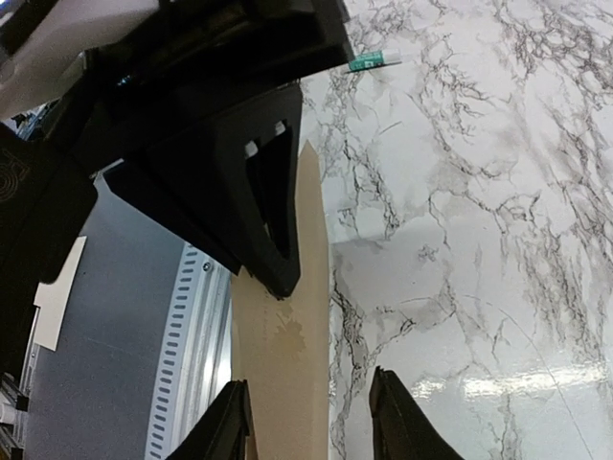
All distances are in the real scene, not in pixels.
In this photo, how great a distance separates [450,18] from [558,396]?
1.576 feet

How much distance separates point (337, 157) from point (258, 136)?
25.4 centimetres

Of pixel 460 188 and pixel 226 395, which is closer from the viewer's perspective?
pixel 226 395

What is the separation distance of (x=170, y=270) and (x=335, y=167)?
0.229 m

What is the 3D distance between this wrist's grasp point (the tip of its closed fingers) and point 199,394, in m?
0.239

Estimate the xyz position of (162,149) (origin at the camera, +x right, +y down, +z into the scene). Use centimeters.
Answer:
(-3.4, -2.0, 7.7)

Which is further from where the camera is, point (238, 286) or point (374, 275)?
point (374, 275)

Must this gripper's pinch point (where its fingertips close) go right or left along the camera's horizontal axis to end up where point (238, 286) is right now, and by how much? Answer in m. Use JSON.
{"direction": "left", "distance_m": 0.024}

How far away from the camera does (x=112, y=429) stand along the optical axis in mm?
306

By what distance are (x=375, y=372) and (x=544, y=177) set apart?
21.8cm

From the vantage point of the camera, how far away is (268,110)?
10.1 centimetres

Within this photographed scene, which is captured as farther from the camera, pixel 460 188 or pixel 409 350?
pixel 460 188

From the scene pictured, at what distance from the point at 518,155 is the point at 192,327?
1.193 ft

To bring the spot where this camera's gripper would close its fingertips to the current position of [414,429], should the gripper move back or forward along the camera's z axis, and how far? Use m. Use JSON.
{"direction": "back", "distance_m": 0.028}

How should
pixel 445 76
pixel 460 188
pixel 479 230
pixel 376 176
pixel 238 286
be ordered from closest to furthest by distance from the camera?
pixel 238 286 → pixel 479 230 → pixel 460 188 → pixel 376 176 → pixel 445 76

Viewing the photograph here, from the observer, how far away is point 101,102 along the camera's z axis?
7.5 centimetres

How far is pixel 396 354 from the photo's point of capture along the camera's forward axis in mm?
228

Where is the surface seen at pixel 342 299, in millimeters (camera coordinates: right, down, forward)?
(36, 59, 268)

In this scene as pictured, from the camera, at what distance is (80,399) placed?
0.353 m

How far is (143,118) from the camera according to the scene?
2.85 inches

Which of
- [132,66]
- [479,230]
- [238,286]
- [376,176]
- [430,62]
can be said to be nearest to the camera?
[132,66]

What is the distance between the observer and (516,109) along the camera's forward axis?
0.273m

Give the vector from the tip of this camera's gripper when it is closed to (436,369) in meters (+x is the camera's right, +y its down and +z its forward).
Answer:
(0.098, 0.050, 0.116)

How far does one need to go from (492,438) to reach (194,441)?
210mm

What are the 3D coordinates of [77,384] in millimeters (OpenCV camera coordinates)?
(-322, 227, 369)

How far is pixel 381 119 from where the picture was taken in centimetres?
34.3

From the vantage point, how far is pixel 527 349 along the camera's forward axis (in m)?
0.185
